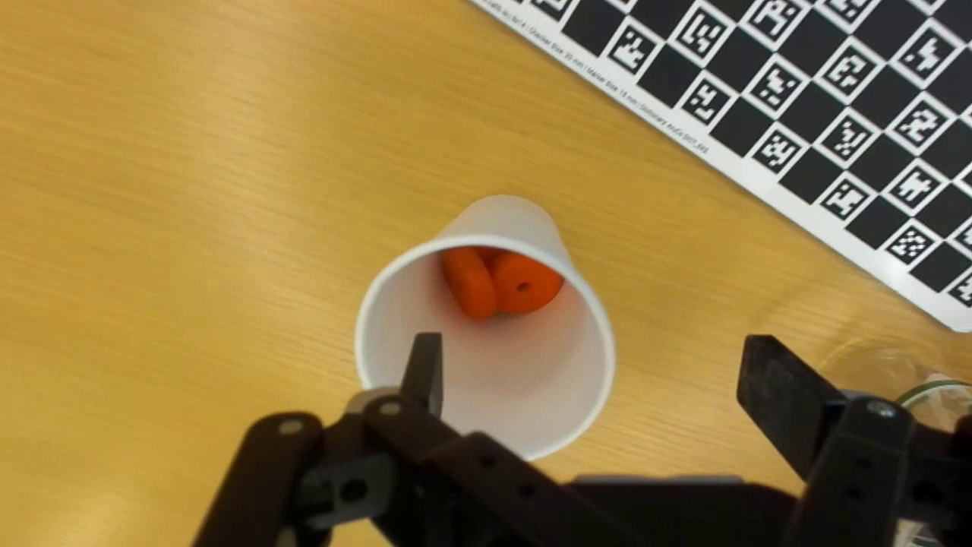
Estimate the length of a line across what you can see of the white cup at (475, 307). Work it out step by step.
Actual size ≈ 8.2 cm
Opposite edges: (385, 267), (614, 369)
Size in pixels = √((614 - 385)² + (369 - 267)²) = 251 px
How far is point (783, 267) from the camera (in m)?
0.277
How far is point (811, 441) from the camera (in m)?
0.127
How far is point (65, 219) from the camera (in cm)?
30.4
